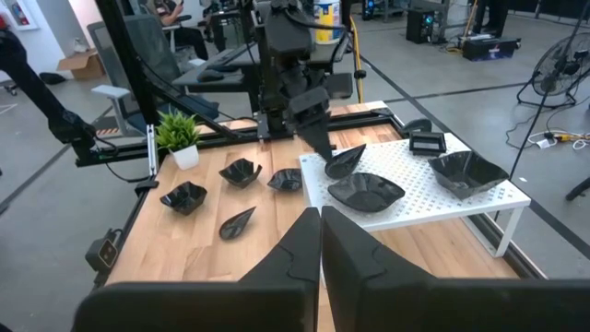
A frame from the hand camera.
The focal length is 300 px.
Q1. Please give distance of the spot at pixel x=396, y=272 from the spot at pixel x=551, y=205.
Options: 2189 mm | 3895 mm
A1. 2189 mm

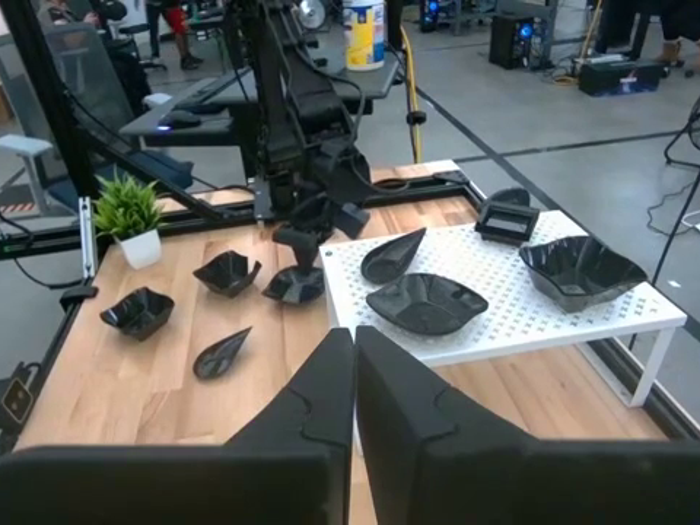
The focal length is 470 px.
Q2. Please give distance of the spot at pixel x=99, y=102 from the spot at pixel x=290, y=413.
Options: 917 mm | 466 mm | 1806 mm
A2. 1806 mm

